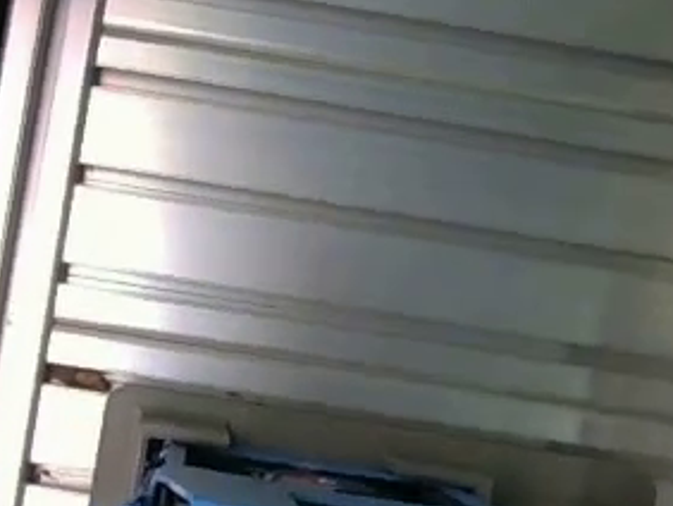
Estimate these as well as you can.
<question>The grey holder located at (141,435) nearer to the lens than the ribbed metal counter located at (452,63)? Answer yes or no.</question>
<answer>yes</answer>
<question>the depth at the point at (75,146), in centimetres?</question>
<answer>~36.8 centimetres</answer>
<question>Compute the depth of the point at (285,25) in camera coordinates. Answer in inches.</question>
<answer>~15.1 inches</answer>
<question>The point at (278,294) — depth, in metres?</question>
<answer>~0.375 metres</answer>
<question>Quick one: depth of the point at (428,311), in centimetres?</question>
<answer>~38.3 centimetres</answer>
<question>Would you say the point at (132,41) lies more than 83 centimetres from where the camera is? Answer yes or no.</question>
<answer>no</answer>
